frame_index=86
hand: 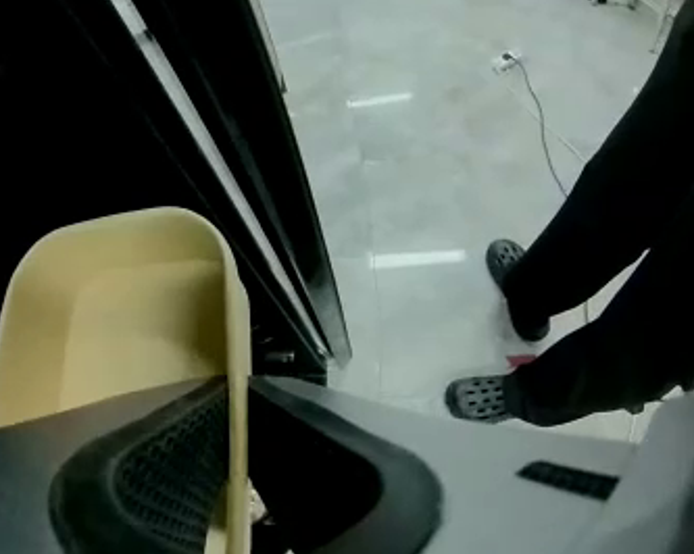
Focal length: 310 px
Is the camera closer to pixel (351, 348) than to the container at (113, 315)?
no
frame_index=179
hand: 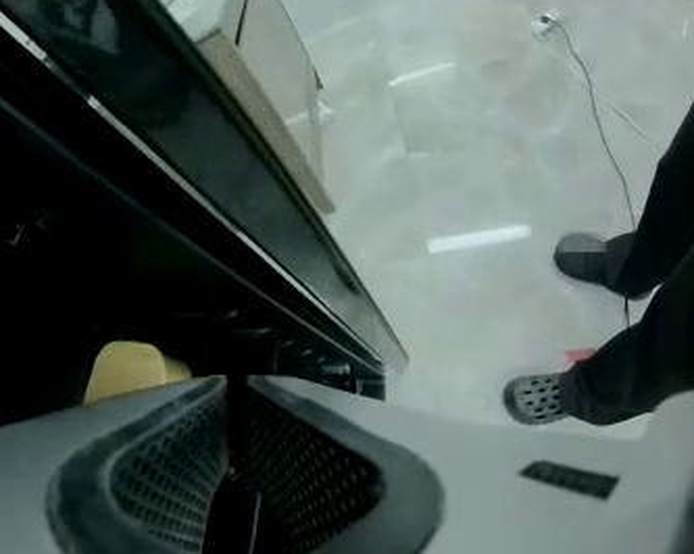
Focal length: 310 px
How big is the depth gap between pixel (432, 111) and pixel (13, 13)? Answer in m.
1.158
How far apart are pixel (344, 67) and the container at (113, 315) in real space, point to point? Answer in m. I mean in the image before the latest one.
1.750
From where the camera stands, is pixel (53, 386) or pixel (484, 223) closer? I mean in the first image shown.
pixel (53, 386)
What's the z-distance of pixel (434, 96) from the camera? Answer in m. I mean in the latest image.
1.229
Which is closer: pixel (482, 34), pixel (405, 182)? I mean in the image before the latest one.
pixel (405, 182)
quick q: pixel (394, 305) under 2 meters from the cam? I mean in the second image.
yes
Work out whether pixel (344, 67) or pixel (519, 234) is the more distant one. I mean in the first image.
pixel (344, 67)
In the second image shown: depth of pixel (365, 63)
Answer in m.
1.419
